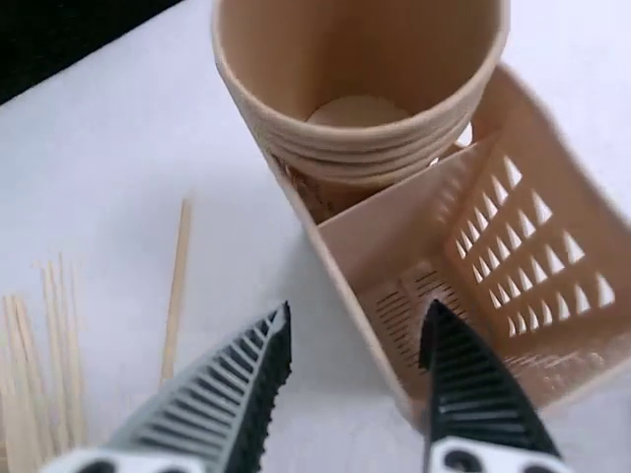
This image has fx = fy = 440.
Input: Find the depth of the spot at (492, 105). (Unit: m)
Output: around 0.169 metres
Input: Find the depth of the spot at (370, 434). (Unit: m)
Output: around 0.262 metres
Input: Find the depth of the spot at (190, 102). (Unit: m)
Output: around 0.362 metres
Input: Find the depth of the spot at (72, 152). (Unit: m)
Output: around 0.372 metres
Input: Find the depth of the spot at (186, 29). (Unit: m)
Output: around 0.386 metres
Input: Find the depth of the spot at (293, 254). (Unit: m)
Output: around 0.305 metres
